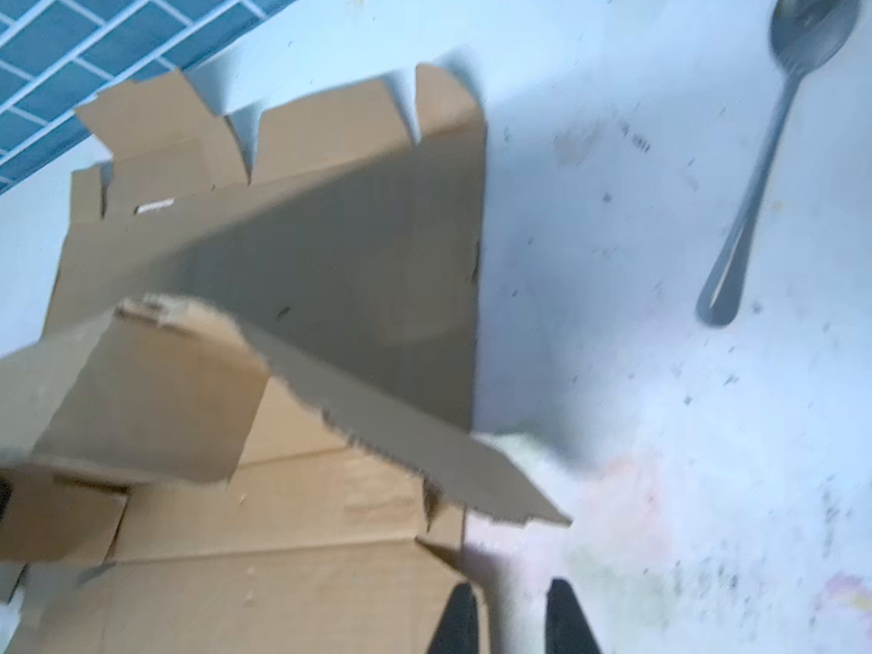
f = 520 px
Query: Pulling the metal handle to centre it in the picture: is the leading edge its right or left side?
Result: left
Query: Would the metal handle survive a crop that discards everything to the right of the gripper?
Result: no
